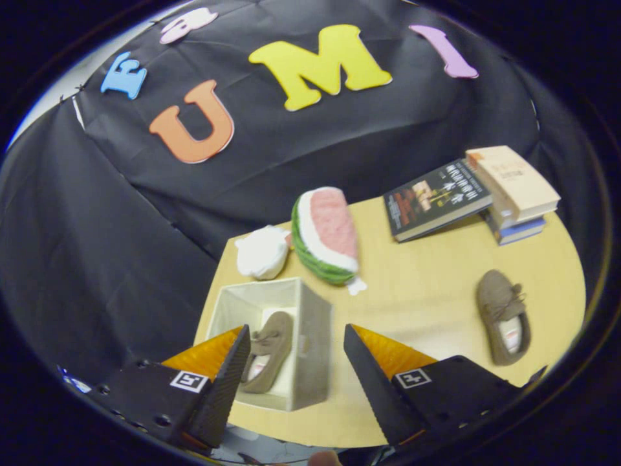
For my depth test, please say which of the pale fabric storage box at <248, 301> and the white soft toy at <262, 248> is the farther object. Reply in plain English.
The white soft toy is the more distant one.

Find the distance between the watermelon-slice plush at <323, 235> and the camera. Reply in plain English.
Maybe 435 millimeters.

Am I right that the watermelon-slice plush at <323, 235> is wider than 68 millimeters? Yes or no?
yes

